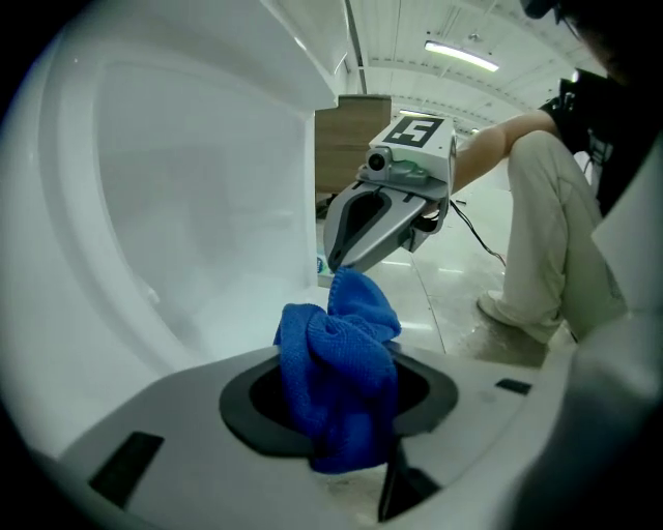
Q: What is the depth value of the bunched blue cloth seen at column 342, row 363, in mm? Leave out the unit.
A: 63
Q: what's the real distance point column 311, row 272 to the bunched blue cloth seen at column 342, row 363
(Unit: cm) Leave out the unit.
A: 25.9
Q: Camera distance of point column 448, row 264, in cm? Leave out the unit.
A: 56.7
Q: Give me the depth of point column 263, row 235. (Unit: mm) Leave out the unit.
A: 280
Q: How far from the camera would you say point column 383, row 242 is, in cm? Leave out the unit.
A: 12.2
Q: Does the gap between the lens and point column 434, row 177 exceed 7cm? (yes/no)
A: yes
